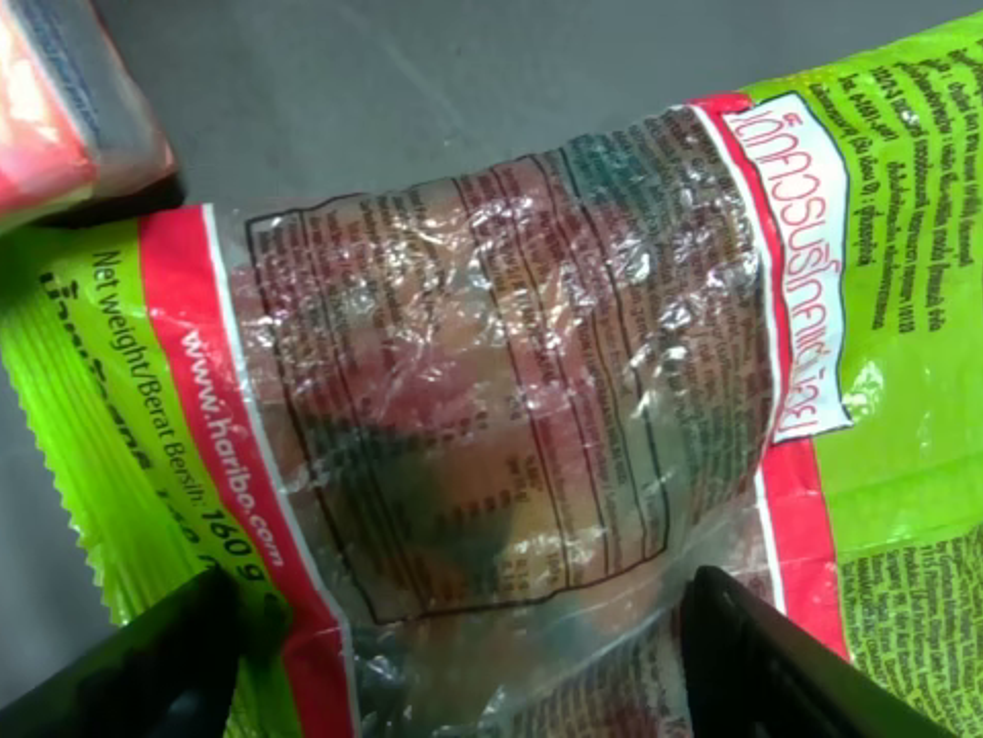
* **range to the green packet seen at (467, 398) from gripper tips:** 1.3 inches
